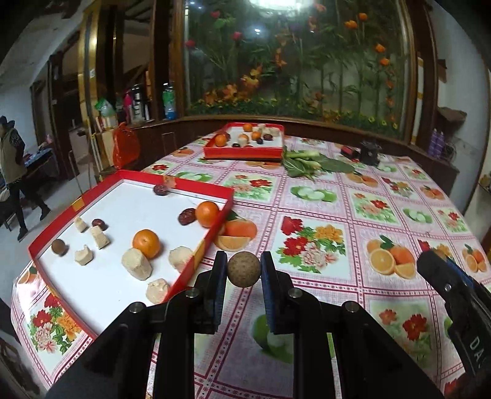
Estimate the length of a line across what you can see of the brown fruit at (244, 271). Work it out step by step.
Actual span ~ 2.3 cm
Opposite edges: (244, 251), (244, 288)
Span in the image = 288 - 251 = 37 px
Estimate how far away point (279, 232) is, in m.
0.25
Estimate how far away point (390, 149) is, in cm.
101.4
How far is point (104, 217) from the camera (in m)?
0.25
